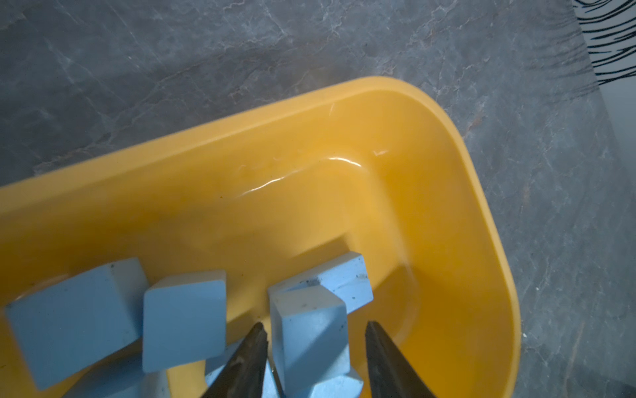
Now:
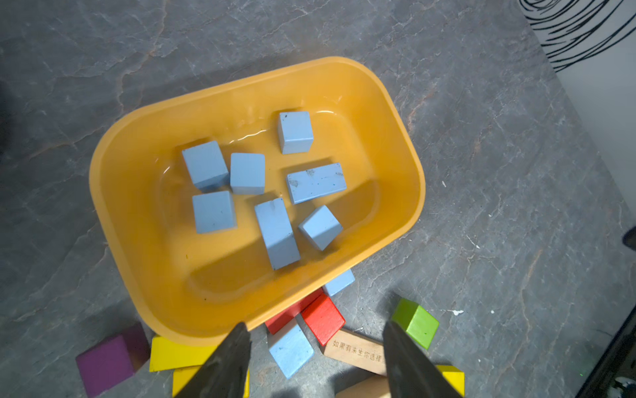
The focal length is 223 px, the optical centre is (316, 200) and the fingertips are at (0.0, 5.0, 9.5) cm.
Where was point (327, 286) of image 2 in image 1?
out of view
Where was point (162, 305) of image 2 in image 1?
out of view
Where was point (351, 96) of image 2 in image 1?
[391, 141]
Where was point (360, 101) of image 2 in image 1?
[407, 151]
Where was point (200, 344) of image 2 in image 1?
out of view
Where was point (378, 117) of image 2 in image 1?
[437, 186]
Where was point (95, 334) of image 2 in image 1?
out of view
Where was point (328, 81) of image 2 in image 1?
[355, 119]
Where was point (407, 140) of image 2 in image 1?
[493, 235]
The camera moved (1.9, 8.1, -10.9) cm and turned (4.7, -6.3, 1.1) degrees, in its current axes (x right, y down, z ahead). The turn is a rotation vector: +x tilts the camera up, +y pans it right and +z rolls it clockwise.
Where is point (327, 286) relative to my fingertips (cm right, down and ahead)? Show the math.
In image 1: out of view, so can't triangulate
Depth by eye ≈ 20.7 cm
Right of the camera ≈ 1.1 cm
Down from the camera ≈ 7.5 cm
Offset = (right, down, depth) − fingertips = (1.1, 7.5, 20.7) − (0.0, 5.0, 9.5) = (1.1, 2.5, 11.2) cm
Would the fingertips close on that exact spot? no
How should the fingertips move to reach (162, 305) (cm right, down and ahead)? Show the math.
In image 1: out of view, so can't triangulate
Depth by eye ≈ 15.2 cm
Right of the camera ≈ -10.5 cm
Down from the camera ≈ 6.7 cm
Offset = (right, down, depth) − fingertips = (-10.5, 6.7, 15.2) − (0.0, 5.0, 9.5) = (-10.5, 1.7, 5.7) cm
Would the fingertips close on that exact spot? no
